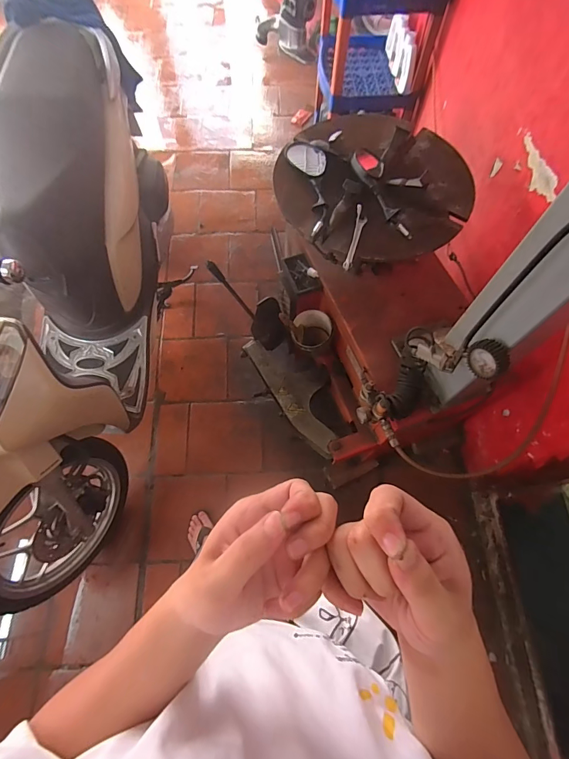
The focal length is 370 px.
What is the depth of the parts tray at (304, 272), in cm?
118.6
